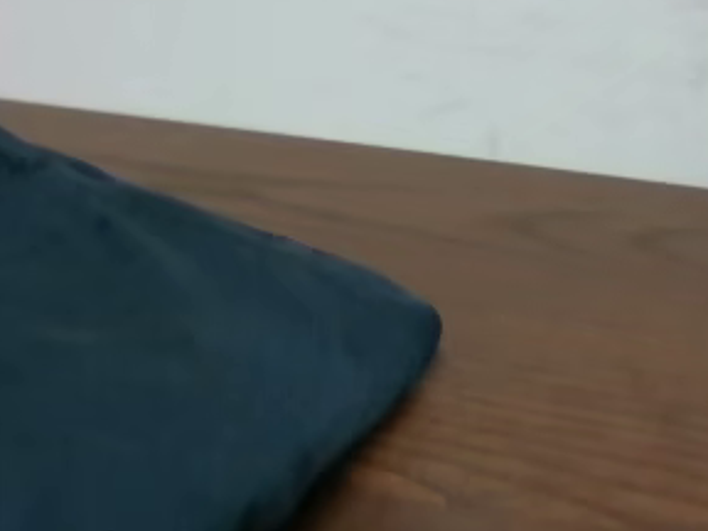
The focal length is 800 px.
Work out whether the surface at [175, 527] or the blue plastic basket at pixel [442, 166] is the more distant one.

Blue plastic basket not visible.

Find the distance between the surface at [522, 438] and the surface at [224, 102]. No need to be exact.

~16in.

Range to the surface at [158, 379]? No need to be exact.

~11in.

